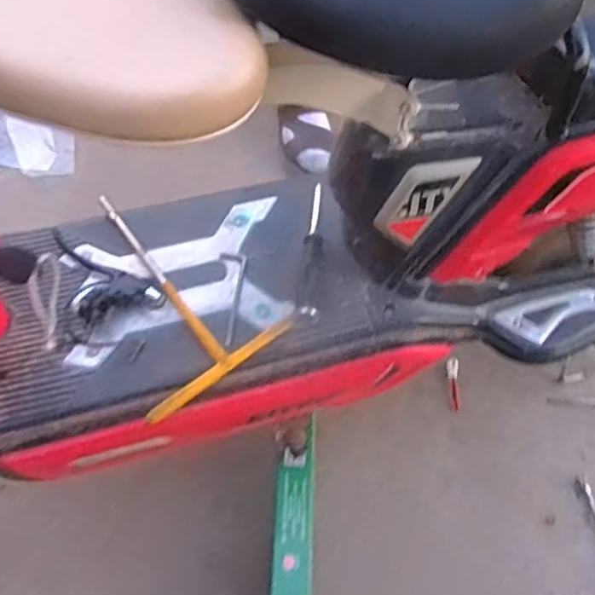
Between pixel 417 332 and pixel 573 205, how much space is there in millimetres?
220

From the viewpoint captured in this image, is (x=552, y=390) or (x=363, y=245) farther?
(x=552, y=390)

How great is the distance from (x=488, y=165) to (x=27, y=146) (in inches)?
40.74

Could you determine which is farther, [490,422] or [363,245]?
[490,422]

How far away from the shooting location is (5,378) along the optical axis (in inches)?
25.51

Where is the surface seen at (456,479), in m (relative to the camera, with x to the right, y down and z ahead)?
(0.240, 0.270, 0.930)

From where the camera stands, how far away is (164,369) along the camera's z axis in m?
0.66

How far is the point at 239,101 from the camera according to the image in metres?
0.42

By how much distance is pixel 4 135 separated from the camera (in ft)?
4.21

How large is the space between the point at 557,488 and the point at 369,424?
0.29m

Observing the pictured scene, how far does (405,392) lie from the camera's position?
39.20 inches

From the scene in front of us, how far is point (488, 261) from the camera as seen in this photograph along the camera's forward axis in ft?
2.24

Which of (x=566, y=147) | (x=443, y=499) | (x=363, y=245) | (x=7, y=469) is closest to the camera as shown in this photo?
(x=566, y=147)

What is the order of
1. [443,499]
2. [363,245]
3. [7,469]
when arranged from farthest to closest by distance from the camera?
[443,499] > [363,245] > [7,469]

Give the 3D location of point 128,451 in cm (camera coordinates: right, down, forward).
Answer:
(-17.7, 16.1, 68.6)

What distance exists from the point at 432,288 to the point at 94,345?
0.38 meters

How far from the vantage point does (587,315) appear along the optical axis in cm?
72.5

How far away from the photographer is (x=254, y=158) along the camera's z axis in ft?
4.26

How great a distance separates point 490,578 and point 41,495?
629 millimetres

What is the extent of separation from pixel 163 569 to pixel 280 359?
0.40 metres

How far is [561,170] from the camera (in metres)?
0.58

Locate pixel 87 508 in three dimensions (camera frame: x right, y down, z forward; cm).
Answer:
(-29.0, 29.0, 91.4)

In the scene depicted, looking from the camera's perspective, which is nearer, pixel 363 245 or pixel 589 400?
pixel 363 245
